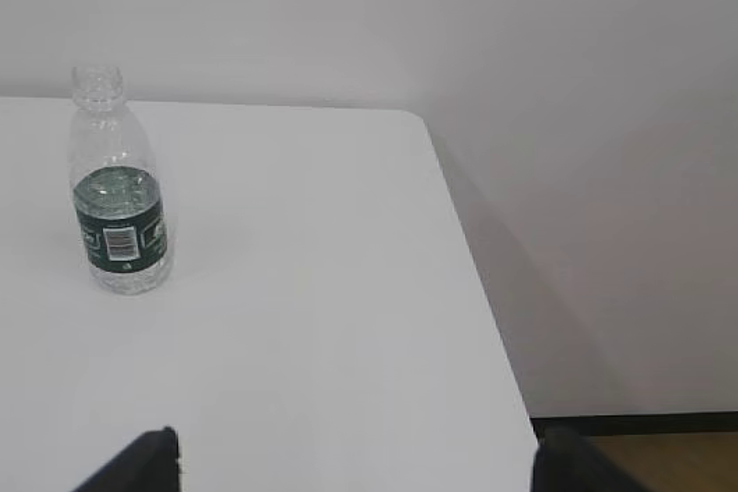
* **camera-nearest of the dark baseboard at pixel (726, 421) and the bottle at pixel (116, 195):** the bottle
